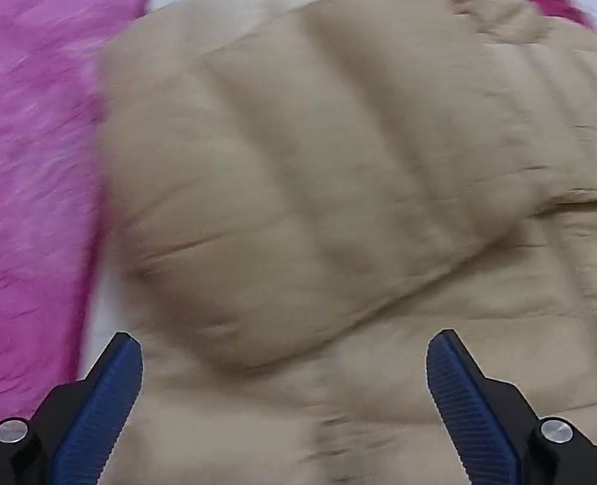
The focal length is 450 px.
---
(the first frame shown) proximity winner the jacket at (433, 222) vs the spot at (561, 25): the jacket at (433, 222)
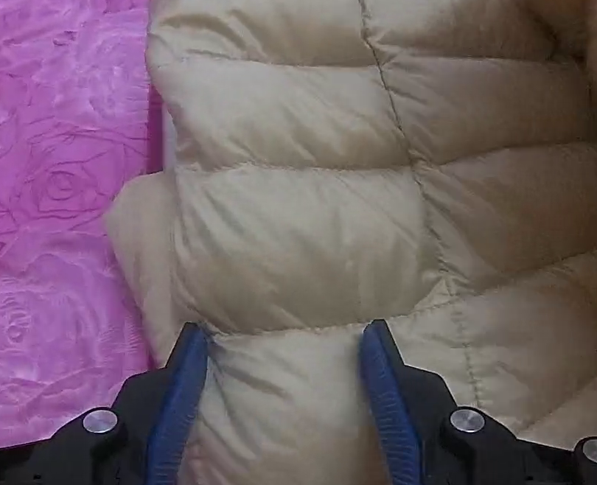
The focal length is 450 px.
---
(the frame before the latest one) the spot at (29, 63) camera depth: 29 centimetres
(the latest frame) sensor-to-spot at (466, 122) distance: 16 centimetres
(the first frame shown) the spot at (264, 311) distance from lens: 16 centimetres
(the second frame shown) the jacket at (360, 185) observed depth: 14 centimetres
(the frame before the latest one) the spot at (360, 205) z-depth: 17 centimetres
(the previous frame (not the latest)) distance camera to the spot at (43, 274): 20 centimetres
